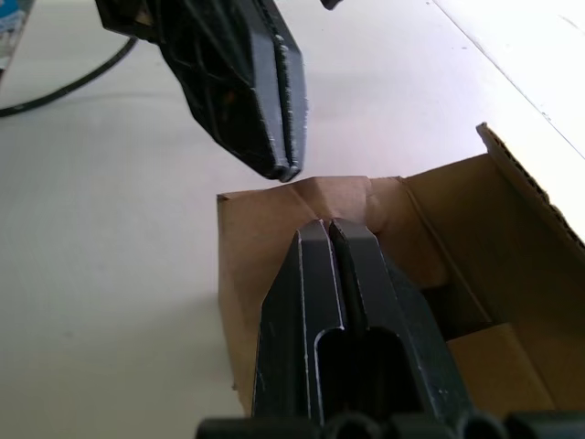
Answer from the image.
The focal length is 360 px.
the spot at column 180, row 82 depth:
8.9 centimetres.
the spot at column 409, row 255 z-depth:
11.1 centimetres.
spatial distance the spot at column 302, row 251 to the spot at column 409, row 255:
4.7 centimetres.
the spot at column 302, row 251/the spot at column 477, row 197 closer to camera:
The spot at column 302, row 251.
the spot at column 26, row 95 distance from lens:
21.8 centimetres.
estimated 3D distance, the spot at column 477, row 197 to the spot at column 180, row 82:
8.6 centimetres.
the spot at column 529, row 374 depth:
8.0 centimetres.
